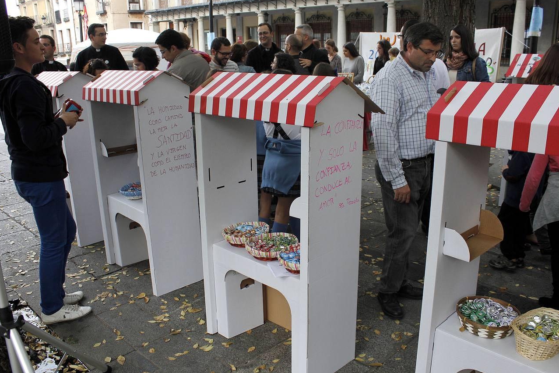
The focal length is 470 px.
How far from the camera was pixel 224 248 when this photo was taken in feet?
10.1

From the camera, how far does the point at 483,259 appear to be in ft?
13.9

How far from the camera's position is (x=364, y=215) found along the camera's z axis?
546 cm

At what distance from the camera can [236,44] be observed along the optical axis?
717 cm

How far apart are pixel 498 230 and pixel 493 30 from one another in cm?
873

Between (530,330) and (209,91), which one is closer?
(530,330)

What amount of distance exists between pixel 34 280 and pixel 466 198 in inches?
145

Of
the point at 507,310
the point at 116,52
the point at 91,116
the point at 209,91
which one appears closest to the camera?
the point at 507,310

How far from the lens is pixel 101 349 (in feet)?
10.3

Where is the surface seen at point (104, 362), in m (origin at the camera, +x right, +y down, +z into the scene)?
(-1.11, 1.11, 2.99)

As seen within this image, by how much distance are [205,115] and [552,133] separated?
1983mm

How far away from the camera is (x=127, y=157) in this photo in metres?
4.41

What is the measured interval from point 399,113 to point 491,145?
1.32m

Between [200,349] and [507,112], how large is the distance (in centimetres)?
234

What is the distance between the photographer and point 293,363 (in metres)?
2.72

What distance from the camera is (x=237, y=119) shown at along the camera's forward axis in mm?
3165

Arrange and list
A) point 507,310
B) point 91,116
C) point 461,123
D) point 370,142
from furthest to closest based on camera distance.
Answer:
point 370,142 → point 91,116 → point 507,310 → point 461,123

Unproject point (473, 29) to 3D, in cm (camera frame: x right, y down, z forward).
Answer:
(272, -220, 653)

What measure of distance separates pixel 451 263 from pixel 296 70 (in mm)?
2817

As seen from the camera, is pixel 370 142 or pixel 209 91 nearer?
pixel 209 91

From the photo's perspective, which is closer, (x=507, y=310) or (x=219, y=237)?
(x=507, y=310)

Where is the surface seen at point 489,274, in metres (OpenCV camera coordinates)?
(1.79, 0.75, 3.98)

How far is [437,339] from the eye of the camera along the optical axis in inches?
82.3
